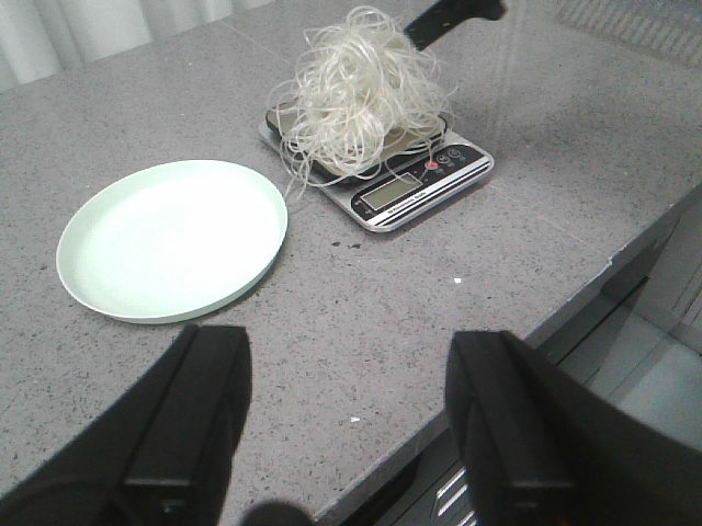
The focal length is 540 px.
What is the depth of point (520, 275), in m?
0.42
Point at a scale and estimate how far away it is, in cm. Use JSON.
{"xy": [418, 183], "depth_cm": 47.3}
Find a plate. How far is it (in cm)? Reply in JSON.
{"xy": [181, 236], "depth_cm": 45.8}
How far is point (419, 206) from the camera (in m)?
0.45
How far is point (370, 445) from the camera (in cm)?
33.0
